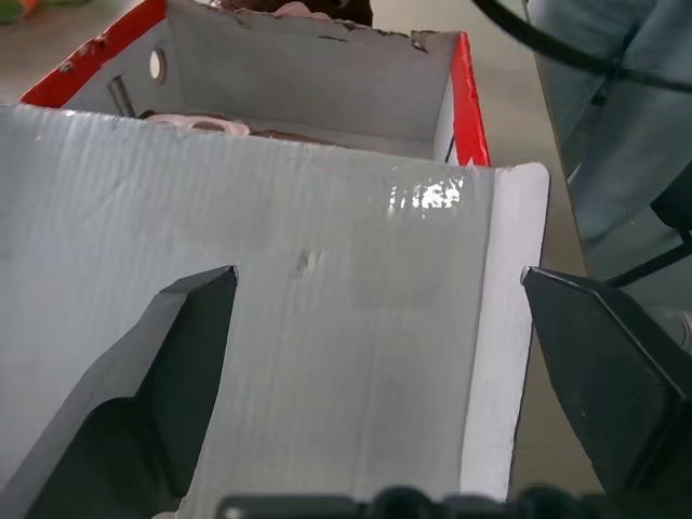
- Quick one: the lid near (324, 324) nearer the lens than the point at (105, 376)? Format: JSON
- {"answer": false}
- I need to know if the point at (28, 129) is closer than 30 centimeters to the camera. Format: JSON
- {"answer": true}
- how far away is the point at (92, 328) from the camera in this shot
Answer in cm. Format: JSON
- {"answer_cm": 14.2}
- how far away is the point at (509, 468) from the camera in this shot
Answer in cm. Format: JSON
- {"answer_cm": 12.1}
